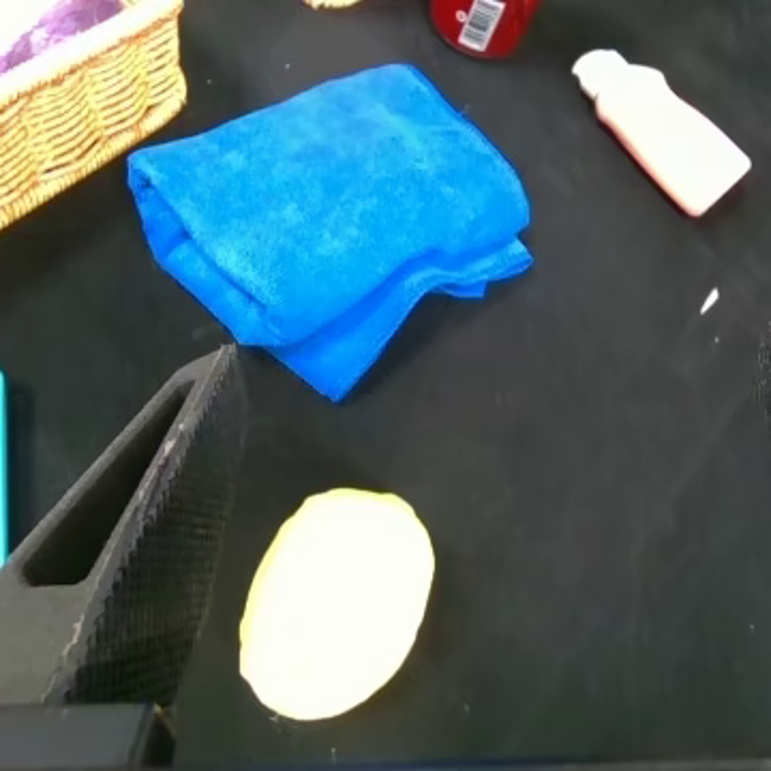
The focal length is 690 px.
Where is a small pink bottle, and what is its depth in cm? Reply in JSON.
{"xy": [684, 150], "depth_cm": 39.2}
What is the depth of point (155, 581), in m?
0.082
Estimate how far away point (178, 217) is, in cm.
26.7
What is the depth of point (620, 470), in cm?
32.6
